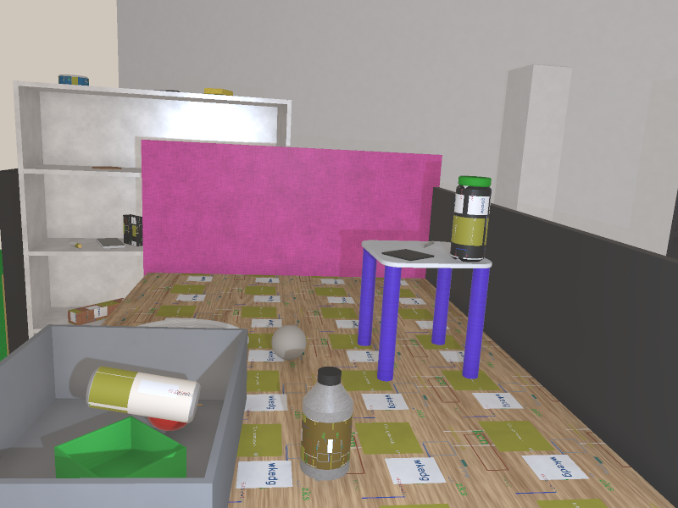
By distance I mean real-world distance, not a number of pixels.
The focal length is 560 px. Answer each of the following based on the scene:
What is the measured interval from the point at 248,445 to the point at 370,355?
39.9 cm

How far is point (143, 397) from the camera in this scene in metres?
0.703

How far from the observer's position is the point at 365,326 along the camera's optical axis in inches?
45.33

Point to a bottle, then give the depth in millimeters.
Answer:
[326,427], 682 millimeters

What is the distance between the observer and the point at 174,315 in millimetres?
1289

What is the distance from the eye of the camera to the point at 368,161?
167.3 centimetres

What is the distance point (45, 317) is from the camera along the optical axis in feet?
5.933

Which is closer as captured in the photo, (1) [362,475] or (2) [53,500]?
(2) [53,500]

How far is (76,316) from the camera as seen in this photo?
174.5cm

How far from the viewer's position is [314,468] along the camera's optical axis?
69.6cm

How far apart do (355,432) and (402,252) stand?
34.6 centimetres

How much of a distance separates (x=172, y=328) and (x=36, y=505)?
0.394 metres

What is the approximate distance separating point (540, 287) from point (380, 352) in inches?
12.61

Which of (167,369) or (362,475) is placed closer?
(362,475)

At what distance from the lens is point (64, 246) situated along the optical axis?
1.743 metres

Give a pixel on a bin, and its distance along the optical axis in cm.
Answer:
(121, 454), 71.7 cm

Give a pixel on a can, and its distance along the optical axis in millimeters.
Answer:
[142, 394], 703 millimeters

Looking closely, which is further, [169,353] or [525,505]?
[169,353]

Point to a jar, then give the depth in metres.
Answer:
(470, 218), 0.964 metres

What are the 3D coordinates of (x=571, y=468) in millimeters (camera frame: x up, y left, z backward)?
(-290, -314, -752)

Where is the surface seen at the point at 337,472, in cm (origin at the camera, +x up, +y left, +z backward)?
(-27.5, 0.2, -70.0)
